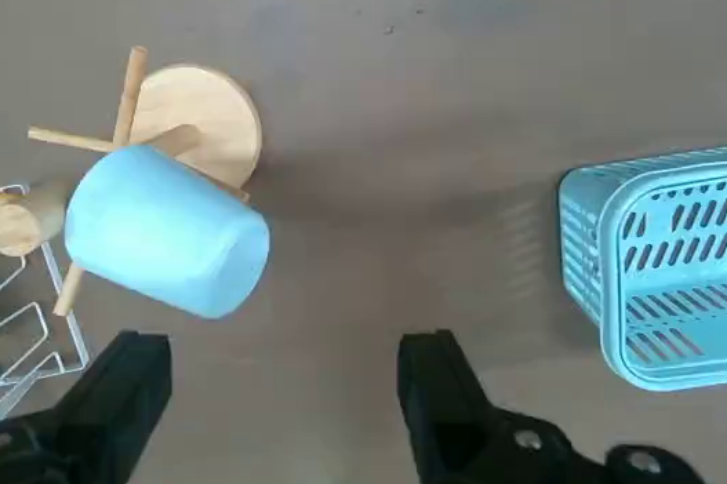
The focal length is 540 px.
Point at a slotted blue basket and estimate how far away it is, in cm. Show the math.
Location: (662, 229)
Edge pixels: (657, 157), (670, 389)
Span in the image = sqrt((670 - 657)**2 + (389 - 157)**2) = 232 px
Actual span ~ 23.8 cm
Distance from the camera = focal length * actual span / span in the image = 540 * 23.8 / 232 = 55.4 cm
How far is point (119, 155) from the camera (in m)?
0.28
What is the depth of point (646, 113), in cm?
57.6
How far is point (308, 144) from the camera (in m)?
0.58
